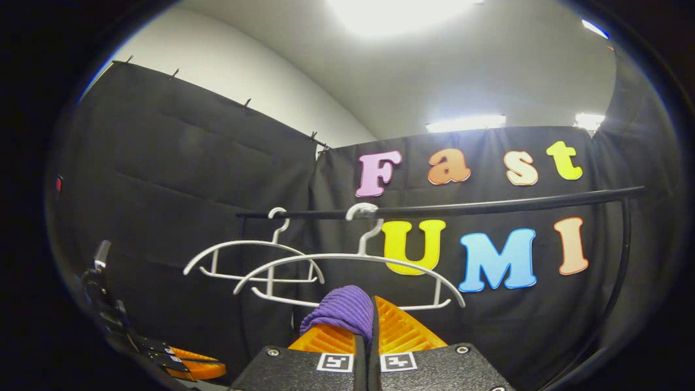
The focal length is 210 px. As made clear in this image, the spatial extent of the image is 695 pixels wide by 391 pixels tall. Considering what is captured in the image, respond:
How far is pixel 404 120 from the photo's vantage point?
251.3 centimetres

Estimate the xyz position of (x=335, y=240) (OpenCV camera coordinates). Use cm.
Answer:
(-6.8, 27.4, 110.0)

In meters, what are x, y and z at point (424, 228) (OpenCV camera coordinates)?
(0.355, 0.173, 0.914)

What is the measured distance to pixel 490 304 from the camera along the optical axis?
0.594 metres

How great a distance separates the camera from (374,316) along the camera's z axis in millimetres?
105

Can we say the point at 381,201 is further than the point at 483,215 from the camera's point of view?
Yes

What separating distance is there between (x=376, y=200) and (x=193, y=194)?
3.015 ft

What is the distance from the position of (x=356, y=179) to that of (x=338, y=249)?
1.531ft

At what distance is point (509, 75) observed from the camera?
123.7 centimetres

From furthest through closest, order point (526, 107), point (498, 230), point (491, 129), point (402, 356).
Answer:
point (526, 107), point (491, 129), point (498, 230), point (402, 356)

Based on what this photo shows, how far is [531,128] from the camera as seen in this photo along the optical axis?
30.70 inches

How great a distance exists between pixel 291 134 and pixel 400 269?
115.8 cm

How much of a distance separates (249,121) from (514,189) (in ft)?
4.827

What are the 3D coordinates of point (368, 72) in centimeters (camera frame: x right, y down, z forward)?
(17.3, -140.5, 176.9)

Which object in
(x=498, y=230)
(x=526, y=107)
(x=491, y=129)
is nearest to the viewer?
(x=498, y=230)

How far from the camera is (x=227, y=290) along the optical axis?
0.767 m

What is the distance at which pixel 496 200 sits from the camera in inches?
30.56

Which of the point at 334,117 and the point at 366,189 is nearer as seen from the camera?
the point at 366,189

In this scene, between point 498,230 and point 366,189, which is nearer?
point 498,230

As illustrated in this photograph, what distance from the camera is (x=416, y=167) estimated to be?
1067 millimetres

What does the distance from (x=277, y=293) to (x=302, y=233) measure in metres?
0.420

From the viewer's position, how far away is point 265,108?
1346 mm

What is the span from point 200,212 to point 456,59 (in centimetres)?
227.7
